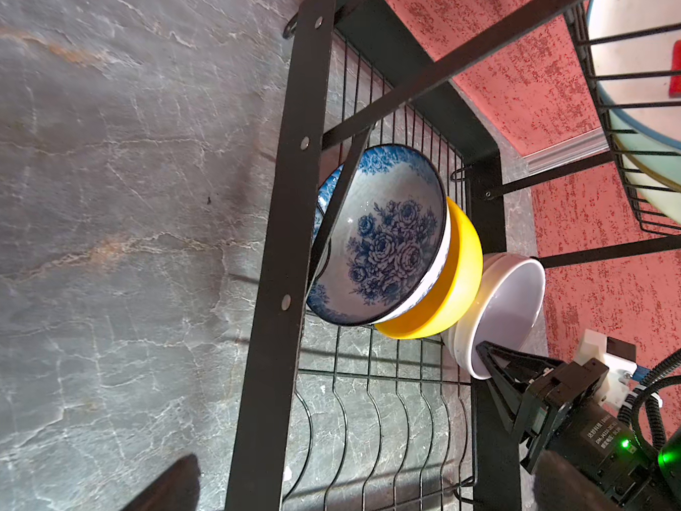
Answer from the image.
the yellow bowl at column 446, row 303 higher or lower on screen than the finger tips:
higher
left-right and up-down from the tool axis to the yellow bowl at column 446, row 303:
2.3 inches right, 1.4 inches down
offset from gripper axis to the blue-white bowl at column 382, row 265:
0.6 inches right, 0.8 inches down
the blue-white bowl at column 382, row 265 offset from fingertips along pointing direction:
7.0 inches
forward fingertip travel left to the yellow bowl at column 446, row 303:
5.8 inches
